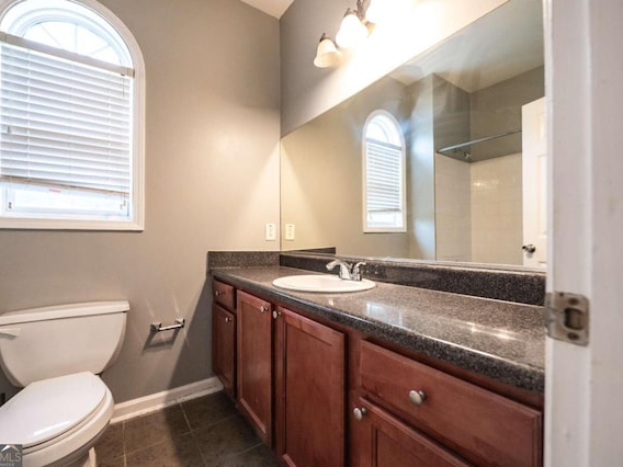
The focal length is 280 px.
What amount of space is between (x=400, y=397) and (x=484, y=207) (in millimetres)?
1132

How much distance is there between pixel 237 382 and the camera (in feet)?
4.90

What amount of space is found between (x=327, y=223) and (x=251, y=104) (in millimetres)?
1034

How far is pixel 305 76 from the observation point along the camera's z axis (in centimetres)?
188

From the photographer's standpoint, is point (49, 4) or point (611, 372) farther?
point (49, 4)

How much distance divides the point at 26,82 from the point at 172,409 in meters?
1.94

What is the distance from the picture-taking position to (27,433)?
870 millimetres

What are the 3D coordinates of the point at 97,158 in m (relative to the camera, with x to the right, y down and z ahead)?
(-1.21, -0.42, 1.54)

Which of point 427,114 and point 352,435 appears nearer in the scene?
point 352,435

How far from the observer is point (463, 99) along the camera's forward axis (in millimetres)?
1566

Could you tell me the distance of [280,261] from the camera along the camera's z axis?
82.4 inches

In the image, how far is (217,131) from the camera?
1.88 metres

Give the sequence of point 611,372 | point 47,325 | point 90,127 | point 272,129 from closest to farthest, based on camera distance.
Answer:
point 611,372
point 47,325
point 90,127
point 272,129

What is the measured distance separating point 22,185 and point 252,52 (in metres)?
1.64

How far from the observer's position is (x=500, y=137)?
4.46ft

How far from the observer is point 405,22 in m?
1.24

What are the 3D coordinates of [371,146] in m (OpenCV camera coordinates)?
(0.40, -0.58, 1.87)

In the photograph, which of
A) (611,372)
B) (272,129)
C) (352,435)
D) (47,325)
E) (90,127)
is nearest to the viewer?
(611,372)

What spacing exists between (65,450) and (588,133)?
4.87 ft

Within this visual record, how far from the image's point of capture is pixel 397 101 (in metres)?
1.66

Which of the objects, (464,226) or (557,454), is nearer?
(557,454)

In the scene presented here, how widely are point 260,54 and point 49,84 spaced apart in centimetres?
131

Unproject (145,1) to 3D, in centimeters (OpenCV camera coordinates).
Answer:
(-99, -138, 163)
